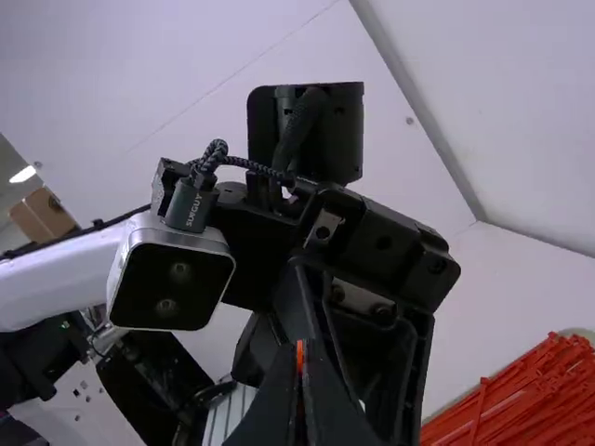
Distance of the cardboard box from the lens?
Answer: It's 251.2cm away.
